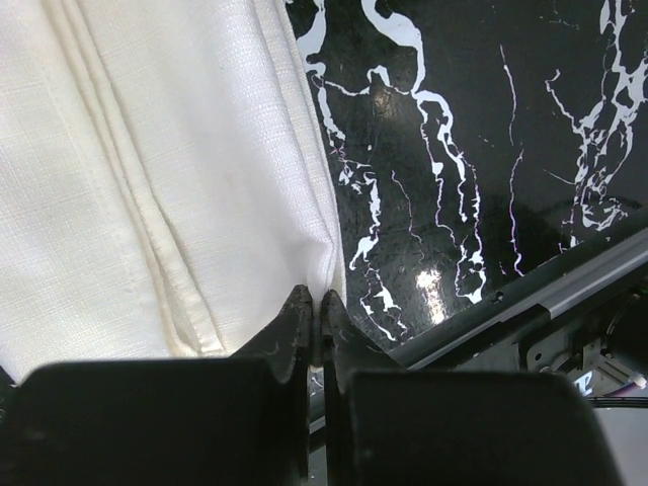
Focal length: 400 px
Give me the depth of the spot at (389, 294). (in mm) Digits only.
234
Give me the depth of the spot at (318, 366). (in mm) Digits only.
112
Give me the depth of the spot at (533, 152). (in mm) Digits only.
233
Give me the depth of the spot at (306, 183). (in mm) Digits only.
132
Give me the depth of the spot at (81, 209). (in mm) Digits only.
145
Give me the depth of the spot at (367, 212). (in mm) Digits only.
208
